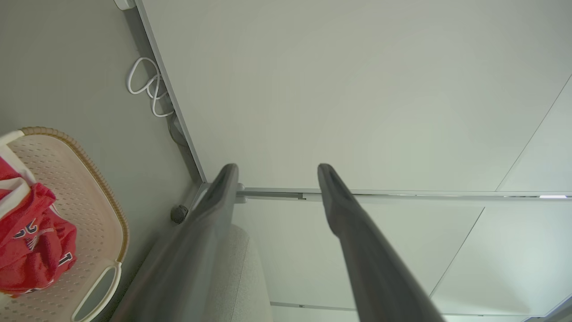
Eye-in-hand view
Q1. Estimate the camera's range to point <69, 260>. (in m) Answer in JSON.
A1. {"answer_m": 0.351}

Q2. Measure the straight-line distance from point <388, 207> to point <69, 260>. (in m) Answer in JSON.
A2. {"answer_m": 0.944}

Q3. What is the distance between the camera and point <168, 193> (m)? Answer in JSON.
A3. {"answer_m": 0.800}

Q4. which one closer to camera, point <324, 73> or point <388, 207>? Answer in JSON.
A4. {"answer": "point <324, 73>"}

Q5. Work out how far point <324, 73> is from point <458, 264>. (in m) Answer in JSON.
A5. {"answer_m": 1.127}

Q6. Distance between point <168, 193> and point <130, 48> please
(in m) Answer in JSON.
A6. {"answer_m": 0.492}

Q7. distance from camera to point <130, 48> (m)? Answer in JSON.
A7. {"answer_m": 0.620}

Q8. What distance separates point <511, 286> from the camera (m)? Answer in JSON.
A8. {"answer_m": 1.104}

